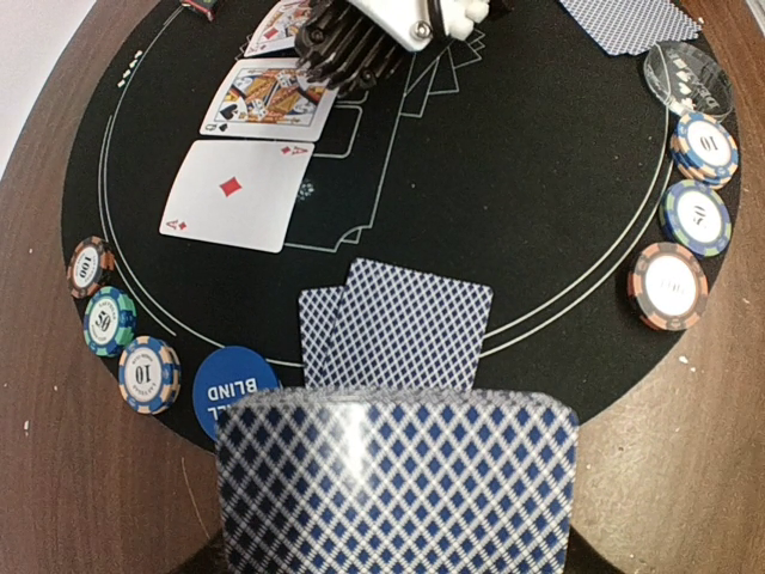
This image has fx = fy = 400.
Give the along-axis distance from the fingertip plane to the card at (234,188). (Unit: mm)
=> 144 millimeters
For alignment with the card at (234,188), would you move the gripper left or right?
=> left
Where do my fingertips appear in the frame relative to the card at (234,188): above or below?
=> below
